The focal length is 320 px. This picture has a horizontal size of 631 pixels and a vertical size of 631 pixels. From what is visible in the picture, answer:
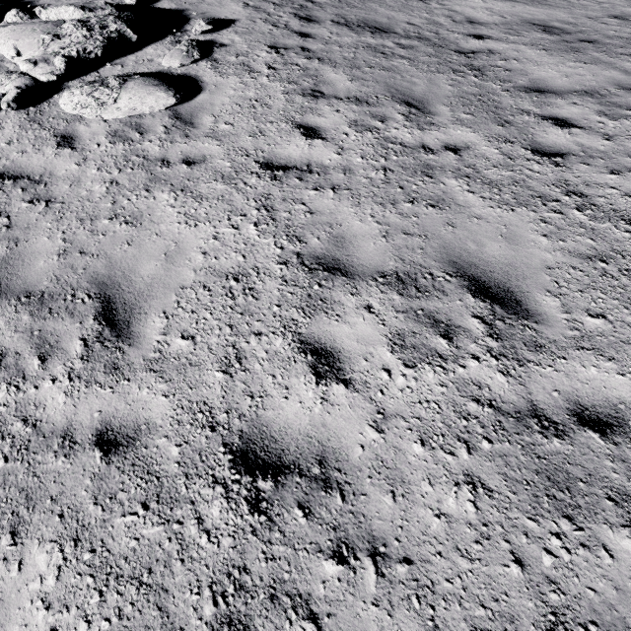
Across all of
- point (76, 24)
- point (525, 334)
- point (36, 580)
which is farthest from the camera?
point (76, 24)

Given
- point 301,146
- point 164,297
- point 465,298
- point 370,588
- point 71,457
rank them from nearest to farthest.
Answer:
point 370,588 < point 71,457 < point 465,298 < point 164,297 < point 301,146

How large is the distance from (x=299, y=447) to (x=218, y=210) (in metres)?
3.28

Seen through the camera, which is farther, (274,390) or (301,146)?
(301,146)

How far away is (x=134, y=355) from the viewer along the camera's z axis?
3236 millimetres

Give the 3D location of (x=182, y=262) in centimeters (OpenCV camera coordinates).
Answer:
(-162, -65, 387)

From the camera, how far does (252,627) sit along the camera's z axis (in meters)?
2.02

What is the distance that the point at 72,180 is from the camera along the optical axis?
4844 mm

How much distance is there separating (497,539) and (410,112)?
604 centimetres

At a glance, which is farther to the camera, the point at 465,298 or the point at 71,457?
the point at 465,298

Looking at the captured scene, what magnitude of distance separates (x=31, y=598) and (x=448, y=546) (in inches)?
115

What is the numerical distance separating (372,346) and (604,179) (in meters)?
4.21

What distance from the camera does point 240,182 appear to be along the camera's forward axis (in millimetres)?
4680

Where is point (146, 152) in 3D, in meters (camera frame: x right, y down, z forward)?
(-2.78, -2.68, 5.19)

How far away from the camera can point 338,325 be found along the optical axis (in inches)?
128

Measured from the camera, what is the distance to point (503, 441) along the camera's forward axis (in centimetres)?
256

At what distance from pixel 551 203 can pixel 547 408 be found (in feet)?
9.50

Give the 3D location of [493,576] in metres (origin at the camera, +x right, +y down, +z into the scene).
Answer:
(1.17, 1.72, 2.08)

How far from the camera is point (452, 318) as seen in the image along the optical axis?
320 cm

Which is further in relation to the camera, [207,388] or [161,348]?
[161,348]

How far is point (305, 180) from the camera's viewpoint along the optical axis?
15.2 ft

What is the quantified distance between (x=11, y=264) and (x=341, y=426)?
178 inches

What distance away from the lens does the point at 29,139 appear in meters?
5.39
